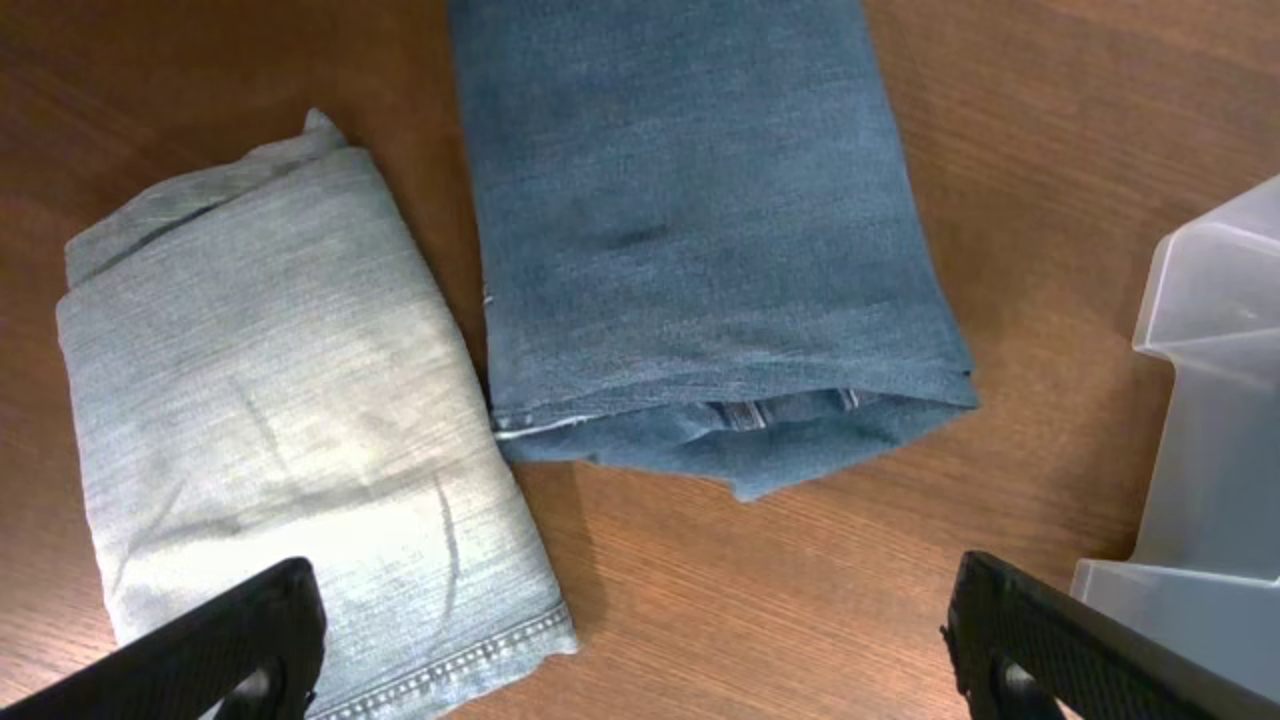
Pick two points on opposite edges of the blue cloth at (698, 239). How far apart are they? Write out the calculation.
Physical size ≈ 18.1 cm
Endpoints: (484, 262), (914, 216)
Size in the image = sqrt((914 - 484)^2 + (262 - 216)^2) = 432 px
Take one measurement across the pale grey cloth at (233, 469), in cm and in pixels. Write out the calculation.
Physical size ≈ 16.4 cm
Endpoints: (91, 525), (472, 375)
Size in the image = sqrt((472 - 91)^2 + (525 - 375)^2) = 409 px
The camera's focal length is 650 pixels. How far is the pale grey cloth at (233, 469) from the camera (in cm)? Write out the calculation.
Distance from the camera = focal length * physical size / size in the image = 650 * 16.4 / 409 = 26.1 cm
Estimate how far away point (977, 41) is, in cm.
33.3
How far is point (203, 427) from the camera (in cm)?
26.1
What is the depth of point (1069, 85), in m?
0.33
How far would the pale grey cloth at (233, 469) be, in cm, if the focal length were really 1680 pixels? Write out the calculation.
Distance from the camera = focal length * physical size / size in the image = 1680 * 16.4 / 409 = 67.4 cm
